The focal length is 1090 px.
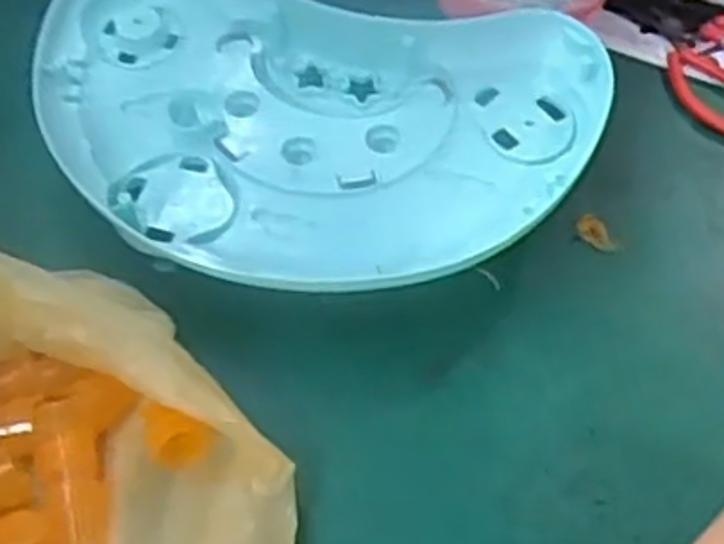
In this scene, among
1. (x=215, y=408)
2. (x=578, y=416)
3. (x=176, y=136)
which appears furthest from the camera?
(x=176, y=136)

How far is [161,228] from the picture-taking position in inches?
24.17

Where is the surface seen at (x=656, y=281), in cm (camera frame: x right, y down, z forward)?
(17.5, 0.6, 63.8)

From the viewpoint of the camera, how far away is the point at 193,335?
59.6 cm

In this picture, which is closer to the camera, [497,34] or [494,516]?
[494,516]

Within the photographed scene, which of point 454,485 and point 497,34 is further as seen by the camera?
point 497,34

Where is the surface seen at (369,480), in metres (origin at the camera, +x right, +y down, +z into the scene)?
(0.004, 0.105, 0.554)

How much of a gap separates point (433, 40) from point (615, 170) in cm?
14.3

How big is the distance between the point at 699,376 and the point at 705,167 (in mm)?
162

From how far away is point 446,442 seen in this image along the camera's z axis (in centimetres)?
56.7

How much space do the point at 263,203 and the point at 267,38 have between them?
0.121 metres

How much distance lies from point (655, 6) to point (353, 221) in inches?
12.43

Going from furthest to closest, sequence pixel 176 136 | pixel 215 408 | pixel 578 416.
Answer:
pixel 176 136 → pixel 578 416 → pixel 215 408

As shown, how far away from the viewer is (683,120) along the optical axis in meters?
0.719

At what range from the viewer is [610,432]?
574 mm

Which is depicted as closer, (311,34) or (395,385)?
(395,385)

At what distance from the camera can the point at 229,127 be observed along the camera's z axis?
0.642 metres

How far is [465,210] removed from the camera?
62.3 centimetres

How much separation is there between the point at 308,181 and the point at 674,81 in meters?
0.286

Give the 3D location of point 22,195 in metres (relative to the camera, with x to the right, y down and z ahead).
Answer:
(-0.195, -0.044, 0.640)

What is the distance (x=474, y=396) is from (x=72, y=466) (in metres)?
0.206

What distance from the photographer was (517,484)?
0.553m

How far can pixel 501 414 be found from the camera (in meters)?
0.577
